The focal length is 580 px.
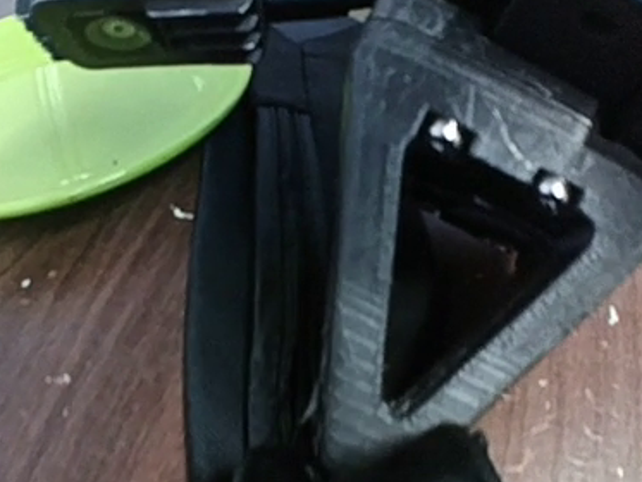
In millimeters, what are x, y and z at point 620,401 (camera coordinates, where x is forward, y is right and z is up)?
(127, 75, -39)

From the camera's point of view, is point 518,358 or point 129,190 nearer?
point 518,358

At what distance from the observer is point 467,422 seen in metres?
0.096

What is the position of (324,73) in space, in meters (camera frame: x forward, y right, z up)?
(0.221, 0.001, 0.066)

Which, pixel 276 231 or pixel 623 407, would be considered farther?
pixel 276 231

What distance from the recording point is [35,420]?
0.114 metres

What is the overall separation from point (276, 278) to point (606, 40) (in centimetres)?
9.5

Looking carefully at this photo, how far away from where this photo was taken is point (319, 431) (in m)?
0.097

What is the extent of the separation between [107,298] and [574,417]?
0.119 metres

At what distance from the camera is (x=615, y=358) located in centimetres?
13.6

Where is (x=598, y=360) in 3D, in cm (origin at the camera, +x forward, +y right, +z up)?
(13.6, 7.2, -3.0)

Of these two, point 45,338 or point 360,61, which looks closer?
point 360,61

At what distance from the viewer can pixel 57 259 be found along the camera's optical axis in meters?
0.150

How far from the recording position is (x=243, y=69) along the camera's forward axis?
7.56 inches

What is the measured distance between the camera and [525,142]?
3.62 inches

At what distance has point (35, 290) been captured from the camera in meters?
0.141

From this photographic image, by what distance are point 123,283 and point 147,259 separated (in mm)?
10

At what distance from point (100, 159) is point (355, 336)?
4.77 inches

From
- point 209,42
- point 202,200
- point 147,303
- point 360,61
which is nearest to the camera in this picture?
point 360,61

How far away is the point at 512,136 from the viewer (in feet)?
0.302

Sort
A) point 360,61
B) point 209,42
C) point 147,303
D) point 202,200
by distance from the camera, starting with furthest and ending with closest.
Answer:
point 202,200 > point 147,303 > point 209,42 > point 360,61

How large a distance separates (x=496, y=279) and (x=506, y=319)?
5.5 cm

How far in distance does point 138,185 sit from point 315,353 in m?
0.083
